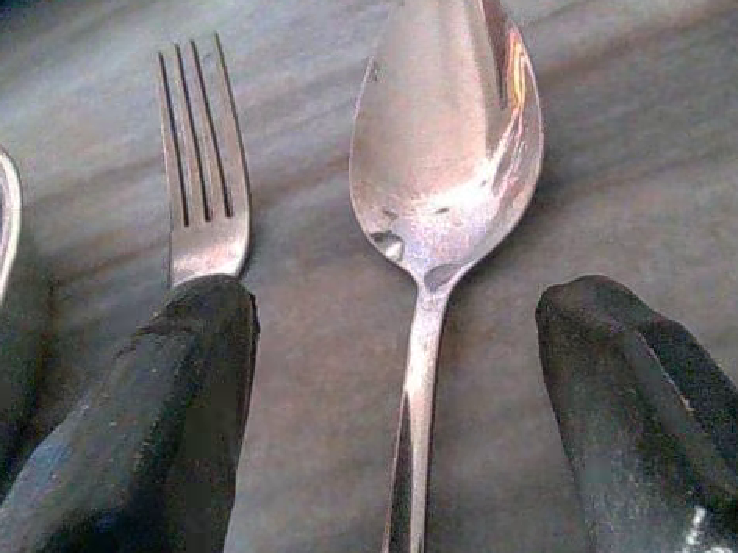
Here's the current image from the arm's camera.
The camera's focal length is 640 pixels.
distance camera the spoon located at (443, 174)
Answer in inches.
4.8 inches.

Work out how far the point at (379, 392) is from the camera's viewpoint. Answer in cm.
10.5 centimetres.

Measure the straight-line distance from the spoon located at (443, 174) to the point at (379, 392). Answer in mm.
44 millimetres.

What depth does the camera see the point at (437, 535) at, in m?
0.089 metres.

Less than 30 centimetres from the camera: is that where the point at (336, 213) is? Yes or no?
Yes.

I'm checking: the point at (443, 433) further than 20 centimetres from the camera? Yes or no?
No.

